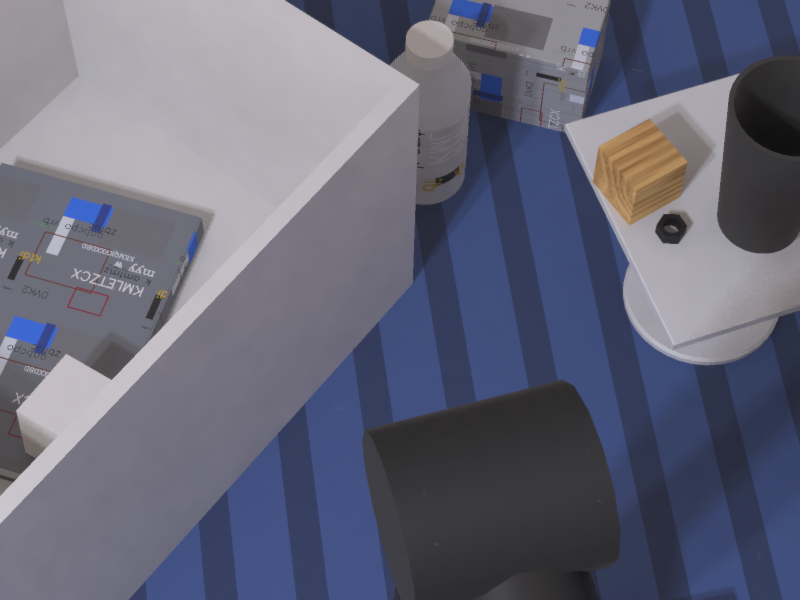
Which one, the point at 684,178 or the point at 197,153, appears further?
the point at 197,153

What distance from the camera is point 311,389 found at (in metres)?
1.257

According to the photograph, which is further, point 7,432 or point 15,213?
point 15,213

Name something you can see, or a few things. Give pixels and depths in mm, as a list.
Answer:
- cup (755, 170): 1100 mm
- bottle (437, 109): 1251 mm

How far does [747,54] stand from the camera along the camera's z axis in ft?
4.626

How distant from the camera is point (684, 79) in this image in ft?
4.587

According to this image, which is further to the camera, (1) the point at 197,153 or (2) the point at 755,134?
(1) the point at 197,153

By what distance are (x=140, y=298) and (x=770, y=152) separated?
1.407 feet

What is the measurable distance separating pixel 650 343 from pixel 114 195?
0.370m

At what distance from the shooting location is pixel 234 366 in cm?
112.3

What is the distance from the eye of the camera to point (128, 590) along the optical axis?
1.183 metres

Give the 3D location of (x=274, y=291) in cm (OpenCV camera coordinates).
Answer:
(-7.1, -0.5, 111.0)

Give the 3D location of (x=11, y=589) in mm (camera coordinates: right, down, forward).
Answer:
(-205, 153, 1035)

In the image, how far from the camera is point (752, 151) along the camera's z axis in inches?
42.78

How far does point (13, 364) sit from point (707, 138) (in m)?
0.461

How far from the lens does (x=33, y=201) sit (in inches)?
51.69

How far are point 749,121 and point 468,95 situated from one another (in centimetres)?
19.9

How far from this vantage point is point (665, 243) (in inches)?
46.55
